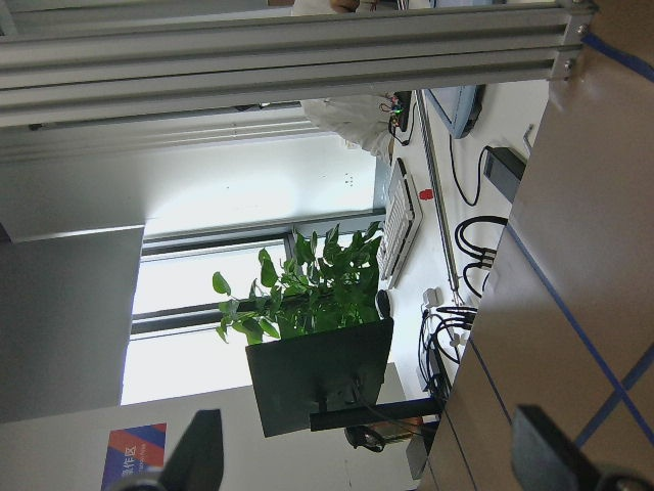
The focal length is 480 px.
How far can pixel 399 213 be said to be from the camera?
4.035ft

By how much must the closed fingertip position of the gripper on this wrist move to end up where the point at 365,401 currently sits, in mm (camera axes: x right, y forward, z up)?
(75, 984, -318)

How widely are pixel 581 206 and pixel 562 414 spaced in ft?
0.80

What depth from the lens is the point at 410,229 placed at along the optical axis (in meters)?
1.20

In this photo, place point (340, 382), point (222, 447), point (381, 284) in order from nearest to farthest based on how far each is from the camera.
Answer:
1. point (222, 447)
2. point (340, 382)
3. point (381, 284)

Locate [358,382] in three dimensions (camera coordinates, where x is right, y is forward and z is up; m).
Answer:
(0.071, 1.158, -0.332)

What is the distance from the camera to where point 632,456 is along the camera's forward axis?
1.436 feet

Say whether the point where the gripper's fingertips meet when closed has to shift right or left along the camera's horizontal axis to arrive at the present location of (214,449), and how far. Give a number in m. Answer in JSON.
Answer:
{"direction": "left", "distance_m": 0.045}

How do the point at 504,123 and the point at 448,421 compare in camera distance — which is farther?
the point at 448,421

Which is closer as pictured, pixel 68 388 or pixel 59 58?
pixel 59 58

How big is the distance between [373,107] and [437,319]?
0.77 meters

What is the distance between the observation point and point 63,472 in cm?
242.6

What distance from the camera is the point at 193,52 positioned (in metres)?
0.38

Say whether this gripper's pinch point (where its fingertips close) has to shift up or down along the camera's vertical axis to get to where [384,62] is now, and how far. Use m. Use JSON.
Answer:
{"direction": "up", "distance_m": 0.212}

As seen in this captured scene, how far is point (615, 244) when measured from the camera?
0.42m

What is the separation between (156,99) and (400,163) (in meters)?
0.94

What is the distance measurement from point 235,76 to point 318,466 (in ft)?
7.89

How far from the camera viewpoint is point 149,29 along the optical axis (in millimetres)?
365

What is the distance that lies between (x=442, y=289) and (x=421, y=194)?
0.22 meters

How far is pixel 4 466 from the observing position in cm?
245.4

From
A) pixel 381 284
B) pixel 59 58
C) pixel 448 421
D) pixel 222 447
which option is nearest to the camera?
pixel 222 447

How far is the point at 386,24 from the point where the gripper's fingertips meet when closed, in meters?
0.33

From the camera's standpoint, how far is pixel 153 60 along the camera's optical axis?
37.2 centimetres

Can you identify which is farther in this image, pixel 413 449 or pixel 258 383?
pixel 413 449

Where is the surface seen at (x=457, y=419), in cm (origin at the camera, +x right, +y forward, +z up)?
(23.7, 87.9, -32.2)

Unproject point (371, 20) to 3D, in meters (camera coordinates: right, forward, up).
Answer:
(0.034, 0.386, 0.182)

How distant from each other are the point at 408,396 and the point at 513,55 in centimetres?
125.8
